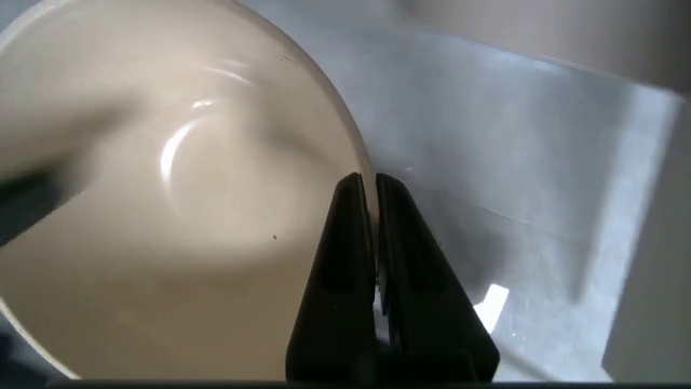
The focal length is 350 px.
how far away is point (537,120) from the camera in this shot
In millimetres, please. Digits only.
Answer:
620
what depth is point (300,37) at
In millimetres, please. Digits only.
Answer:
675
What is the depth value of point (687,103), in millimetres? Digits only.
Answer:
458
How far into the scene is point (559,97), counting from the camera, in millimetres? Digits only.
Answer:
609
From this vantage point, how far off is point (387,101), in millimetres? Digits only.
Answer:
665
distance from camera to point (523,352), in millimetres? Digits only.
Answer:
673
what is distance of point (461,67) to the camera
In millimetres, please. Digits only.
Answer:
633
